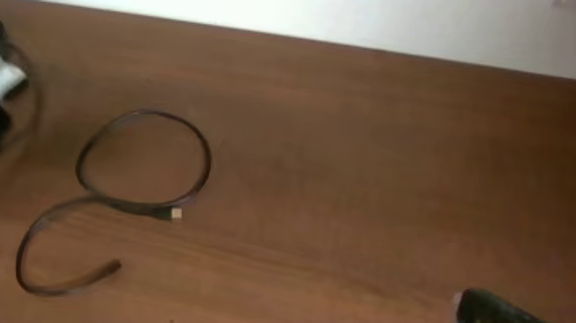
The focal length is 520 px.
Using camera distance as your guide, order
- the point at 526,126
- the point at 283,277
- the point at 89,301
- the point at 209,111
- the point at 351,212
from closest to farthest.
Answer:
the point at 89,301 < the point at 283,277 < the point at 351,212 < the point at 209,111 < the point at 526,126

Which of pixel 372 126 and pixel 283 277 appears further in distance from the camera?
pixel 372 126

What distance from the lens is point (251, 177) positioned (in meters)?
0.705

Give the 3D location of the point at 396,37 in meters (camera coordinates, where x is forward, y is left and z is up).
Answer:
(0.862, -0.171, 0.200)

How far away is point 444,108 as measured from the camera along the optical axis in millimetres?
822

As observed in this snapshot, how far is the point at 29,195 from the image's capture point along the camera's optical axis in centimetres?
64.4

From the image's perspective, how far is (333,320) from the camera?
0.610 metres

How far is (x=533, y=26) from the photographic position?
82.0cm

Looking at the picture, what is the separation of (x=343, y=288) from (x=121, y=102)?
0.406 meters

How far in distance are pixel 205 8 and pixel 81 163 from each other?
0.341m

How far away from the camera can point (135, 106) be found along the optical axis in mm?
752

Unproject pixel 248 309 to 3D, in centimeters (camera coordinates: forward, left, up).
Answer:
(60.2, 4.6, -16.6)

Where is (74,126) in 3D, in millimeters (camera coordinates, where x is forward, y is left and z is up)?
(718, 308, 50)

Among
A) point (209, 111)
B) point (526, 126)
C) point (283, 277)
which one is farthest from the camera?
point (526, 126)

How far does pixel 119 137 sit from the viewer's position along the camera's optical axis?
2.353ft

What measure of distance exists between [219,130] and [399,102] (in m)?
0.279

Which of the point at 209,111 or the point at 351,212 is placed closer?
the point at 351,212

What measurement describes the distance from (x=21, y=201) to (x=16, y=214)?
1.9 cm

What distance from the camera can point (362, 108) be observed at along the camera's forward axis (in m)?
0.803

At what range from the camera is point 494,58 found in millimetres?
876

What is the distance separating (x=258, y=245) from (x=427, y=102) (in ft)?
1.177

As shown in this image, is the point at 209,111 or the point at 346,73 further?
the point at 346,73

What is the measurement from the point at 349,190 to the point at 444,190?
0.126 meters
